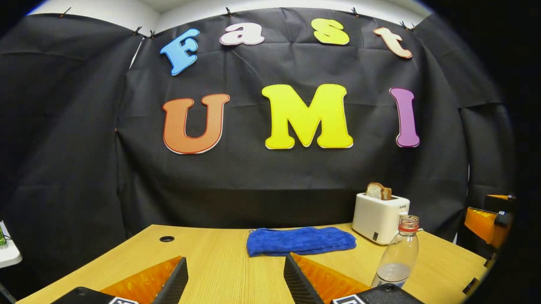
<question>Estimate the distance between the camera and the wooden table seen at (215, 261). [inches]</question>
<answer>16.1</answer>
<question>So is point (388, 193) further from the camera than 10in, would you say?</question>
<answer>Yes.</answer>
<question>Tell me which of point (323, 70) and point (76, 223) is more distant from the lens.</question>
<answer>point (323, 70)</answer>
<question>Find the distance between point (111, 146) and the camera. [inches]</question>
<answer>25.6</answer>
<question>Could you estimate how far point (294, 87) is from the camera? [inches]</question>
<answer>30.0</answer>
